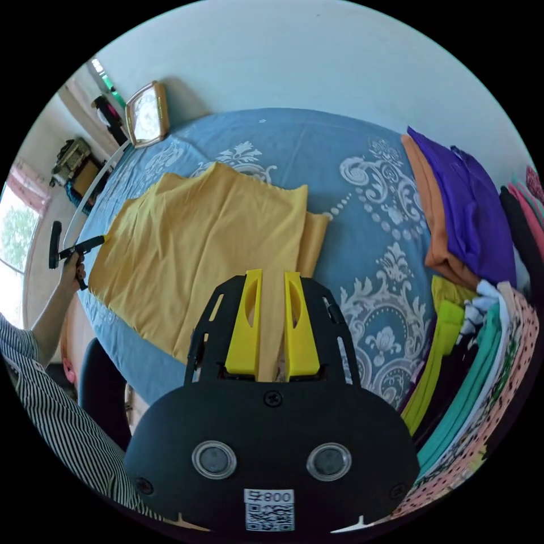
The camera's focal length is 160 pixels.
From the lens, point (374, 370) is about 24.8 cm away.
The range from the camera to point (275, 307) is 29.1 cm.
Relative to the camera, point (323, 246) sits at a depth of 32.6 cm.
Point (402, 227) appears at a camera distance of 30.7 cm.
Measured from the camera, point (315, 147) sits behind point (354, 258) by 10.0 cm.
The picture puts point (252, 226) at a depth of 34.7 cm.
